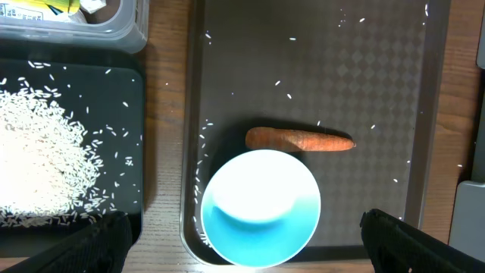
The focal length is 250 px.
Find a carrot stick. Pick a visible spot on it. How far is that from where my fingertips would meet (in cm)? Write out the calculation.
Where the fingertips would meet: pixel (241, 224), depth ~ 9.5 cm
Carrot stick: pixel (265, 137), depth ~ 27.5 cm
Ahead = object depth - fingertip depth = 27.5 - 9.5 = 18.0 cm
Right of the fingertips ~ 2.5 cm
Down from the fingertips ~ -3.3 cm
Total distance = sqrt(ahead**2 + right**2 + down**2) = sqrt(18.0**2 + 2.5**2 + (-3.3)**2) = 18.5 cm
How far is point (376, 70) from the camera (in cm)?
29.6
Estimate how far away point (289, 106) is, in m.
0.282
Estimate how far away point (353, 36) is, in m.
0.288
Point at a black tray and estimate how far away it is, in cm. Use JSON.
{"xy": [356, 68], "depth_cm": 29.2}
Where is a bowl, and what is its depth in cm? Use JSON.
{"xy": [260, 208], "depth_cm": 28.4}
